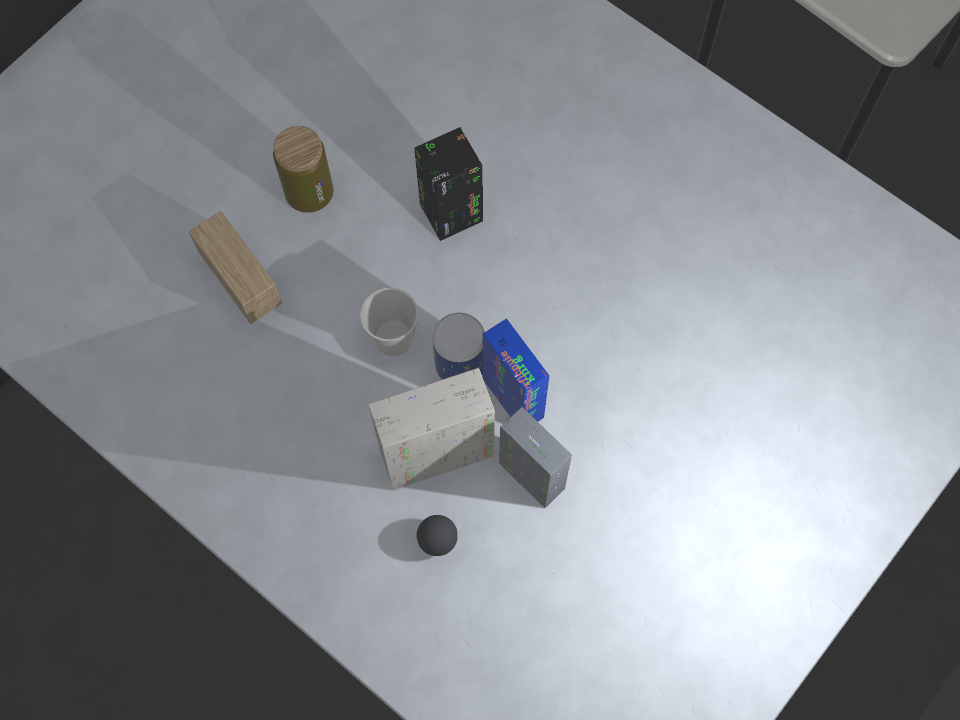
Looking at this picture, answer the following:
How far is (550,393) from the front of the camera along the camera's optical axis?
193.8cm

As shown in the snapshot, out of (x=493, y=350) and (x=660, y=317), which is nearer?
(x=493, y=350)

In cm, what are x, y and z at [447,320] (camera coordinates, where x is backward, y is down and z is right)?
(-186.0, -5.5, -4.5)

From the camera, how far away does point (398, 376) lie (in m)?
1.95

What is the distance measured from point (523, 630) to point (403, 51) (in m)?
0.94

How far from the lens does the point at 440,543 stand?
1.81 metres

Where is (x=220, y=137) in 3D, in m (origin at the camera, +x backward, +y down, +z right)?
(-2.090, -0.348, -0.406)

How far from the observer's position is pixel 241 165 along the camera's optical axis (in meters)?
2.07

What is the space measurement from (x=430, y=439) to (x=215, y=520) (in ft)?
1.18

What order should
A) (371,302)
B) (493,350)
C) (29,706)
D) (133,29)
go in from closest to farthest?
1. (493,350)
2. (371,302)
3. (133,29)
4. (29,706)

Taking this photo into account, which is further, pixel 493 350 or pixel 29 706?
pixel 29 706

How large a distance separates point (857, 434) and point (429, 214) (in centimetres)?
70.4

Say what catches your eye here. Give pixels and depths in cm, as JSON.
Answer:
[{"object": "ball", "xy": [437, 535], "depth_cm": 180.8}, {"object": "can", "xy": [457, 345], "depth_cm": 184.7}]

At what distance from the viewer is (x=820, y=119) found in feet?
9.69

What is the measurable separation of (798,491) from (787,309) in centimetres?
27.9

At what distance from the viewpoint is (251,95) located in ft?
6.94

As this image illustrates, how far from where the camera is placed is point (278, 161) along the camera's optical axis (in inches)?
75.53

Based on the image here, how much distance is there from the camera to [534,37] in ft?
7.06
